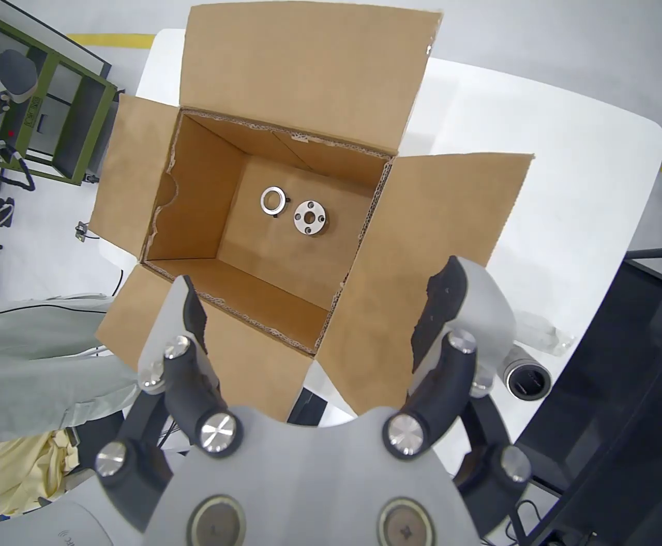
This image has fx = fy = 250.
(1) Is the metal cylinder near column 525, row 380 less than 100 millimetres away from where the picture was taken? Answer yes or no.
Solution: no
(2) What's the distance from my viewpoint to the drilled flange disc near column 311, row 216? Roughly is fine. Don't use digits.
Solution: four hundred twenty-six millimetres
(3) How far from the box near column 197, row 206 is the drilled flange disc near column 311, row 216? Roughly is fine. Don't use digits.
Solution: one hundred ninety-six millimetres
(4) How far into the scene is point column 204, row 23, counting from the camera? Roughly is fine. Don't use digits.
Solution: two hundred seventy-six millimetres
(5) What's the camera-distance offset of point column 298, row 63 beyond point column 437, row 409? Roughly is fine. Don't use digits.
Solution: one hundred eighty-four millimetres
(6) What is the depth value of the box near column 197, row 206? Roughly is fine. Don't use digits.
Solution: four hundred eighteen millimetres
